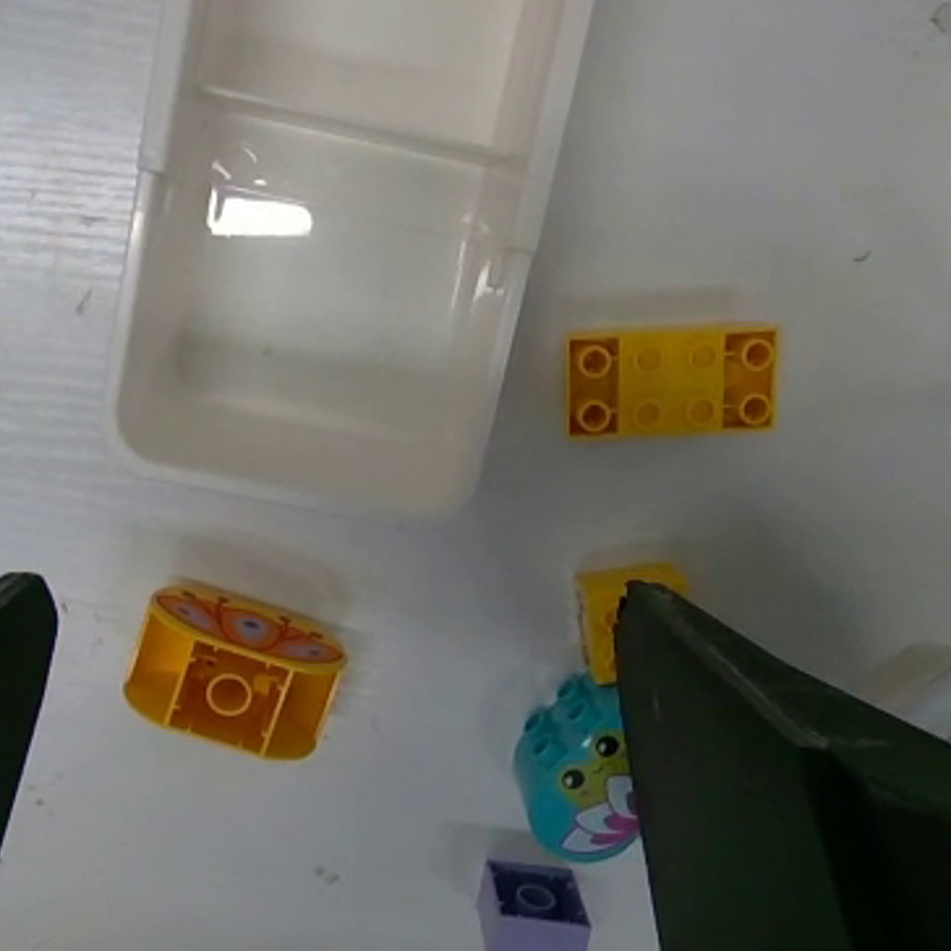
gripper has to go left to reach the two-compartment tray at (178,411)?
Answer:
Yes.
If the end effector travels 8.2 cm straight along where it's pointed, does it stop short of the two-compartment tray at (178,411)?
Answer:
Yes.
